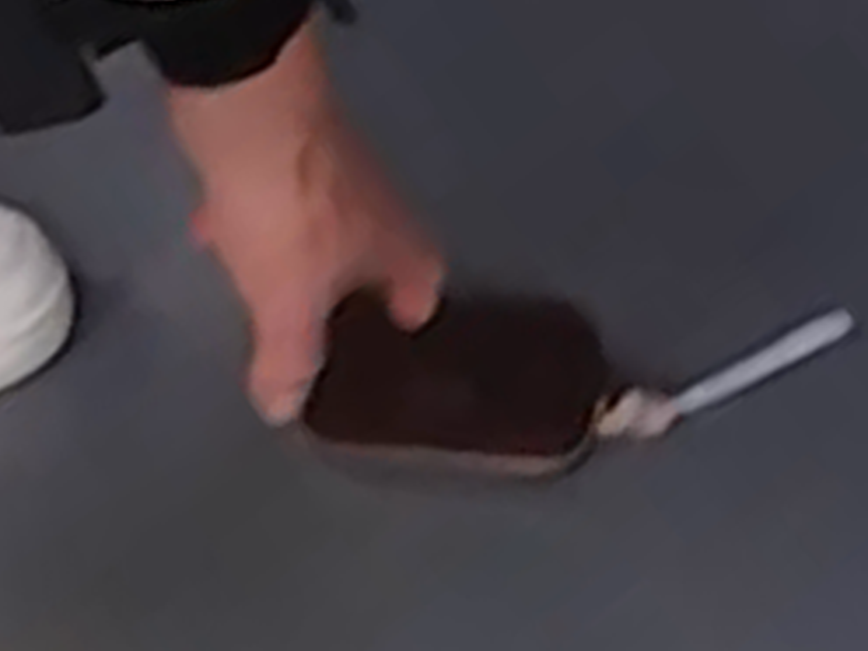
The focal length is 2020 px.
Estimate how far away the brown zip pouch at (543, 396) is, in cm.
77.9
